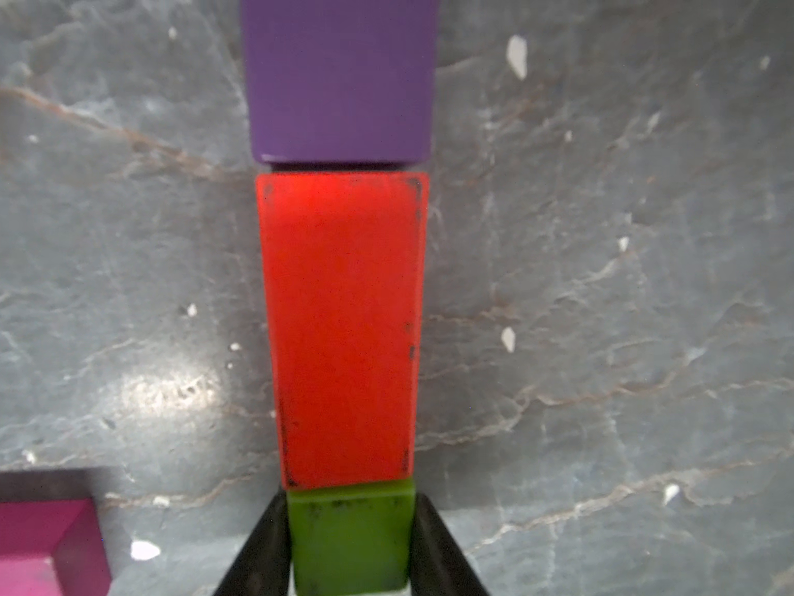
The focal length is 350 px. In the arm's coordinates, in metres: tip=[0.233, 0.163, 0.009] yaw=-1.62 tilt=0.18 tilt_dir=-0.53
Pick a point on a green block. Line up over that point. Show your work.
Green block: at (350, 523)
Going straight down, the gripper lands at: (356, 508)
Offset right in the picture ≈ -0.002 m
Offset up in the picture ≈ 0.010 m, ignoring height (the point only appears below the landing spot because of the viewpoint)
Picture right, in the arm's axes = (cos(yaw), sin(yaw)) = (cos(-1.62), sin(-1.62)) = (-0.049, -0.999)
Picture up, in the arm's axes = (-sin(yaw), cos(yaw)) = (0.999, -0.049)
Move = offset right × picture right + offset up × picture up = -0.002 × (-0.049, -0.999) + 0.010 × (0.999, -0.049) = (0.010, 0.002) m
Goal = tip + move = (0.233, 0.163) + (0.010, 0.002) = (0.243, 0.165) m
Distance to move = √(0.010² + 0.002²) = 0.010 m
Lined up before the move (within 0.02 m)? 0.010 < 0.02, so yes
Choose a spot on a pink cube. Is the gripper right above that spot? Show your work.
Pink cube: at (9, 560)
Going straight down, the gripper lands at: (356, 508)
Offset right in the picture ≈ -0.076 m
Offset up in the picture ≈ 0.005 m, ignoring height (the point only appears below the landing spot because of the viewpoint)
Picture right, in the arm's axes = (cos(yaw), sin(yaw)) = (cos(-1.62), sin(-1.62)) = (-0.049, -0.999)
Picture up, in the arm's axes = (-sin(yaw), cos(yaw)) = (0.999, -0.049)
Move = offset right × picture right + offset up × picture up = -0.076 × (-0.049, -0.999) + 0.005 × (0.999, -0.049) = (0.009, 0.076) m
Goal = tip + move = (0.233, 0.163) + (0.009, 0.076) = (0.242, 0.239) m
Distance to move = √(0.009² + 0.076²) = 0.077 m
Lined up (within 0.02 m)? 0.077 ≥ 0.02, so no
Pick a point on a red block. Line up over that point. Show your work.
Red block: at (339, 224)
Going straight down, the gripper lands at: (356, 508)
Offset right in the picture ≈ -0.005 m
Offset up in the picture ≈ 0.072 m
Picture right, in the arm's axes = (cos(yaw), sin(yaw)) = (cos(-1.62), sin(-1.62)) = (-0.049, -0.999)
Picture up, in the arm's axes = (-sin(yaw), cos(yaw)) = (0.999, -0.049)
Move = offset right × picture right + offset up × picture up = -0.005 × (-0.049, -0.999) + 0.072 × (0.999, -0.049) = (0.072, 0.001) m
Goal = tip + move = (0.233, 0.163) + (0.072, 0.001) = (0.305, 0.164) m
Distance to move = √(0.072² + 0.001²) = 0.072 m
Lined up before the move (within 0.02 m)? 0.072 ≥ 0.02, so no
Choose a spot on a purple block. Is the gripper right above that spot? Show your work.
Purple block: at (339, 125)
Going straight down, the gripper lands at: (356, 508)
Offset right in the picture ≈ -0.004 m
Offset up in the picture ≈ 0.086 m
Picture right, in the arm's axes = (cos(yaw), sin(yaw)) = (cos(-1.62), sin(-1.62)) = (-0.049, -0.999)
Picture up, in the arm's axes = (-sin(yaw), cos(yaw)) = (0.999, -0.049)
Move = offset right × picture right + offset up × picture up = -0.004 × (-0.049, -0.999) + 0.086 × (0.999, -0.049) = (0.086, 0.000) m
Goal = tip + move = (0.233, 0.163) + (0.086, 0.000) = (0.319, 0.163) m
Distance to move = √(0.086² + 0.000²) = 0.086 m
Lined up (within 0.02 m)? 0.086 ≥ 0.02, so no
